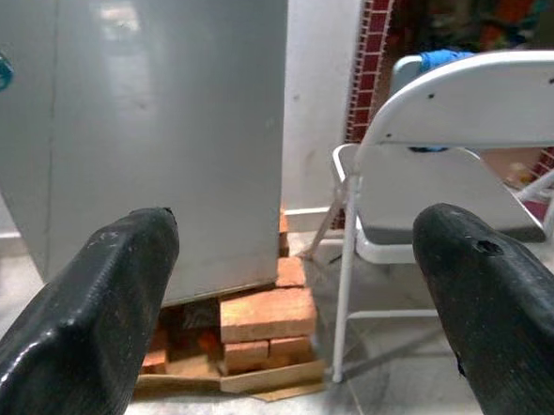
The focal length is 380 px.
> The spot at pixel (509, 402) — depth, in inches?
2.7 inches.
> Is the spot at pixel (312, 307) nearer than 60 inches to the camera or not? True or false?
True.
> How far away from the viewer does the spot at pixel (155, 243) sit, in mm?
85 millimetres.
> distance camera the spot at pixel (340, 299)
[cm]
80.3 centimetres.
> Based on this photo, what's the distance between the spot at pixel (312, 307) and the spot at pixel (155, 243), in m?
0.789 metres.
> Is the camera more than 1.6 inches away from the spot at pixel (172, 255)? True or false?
True.
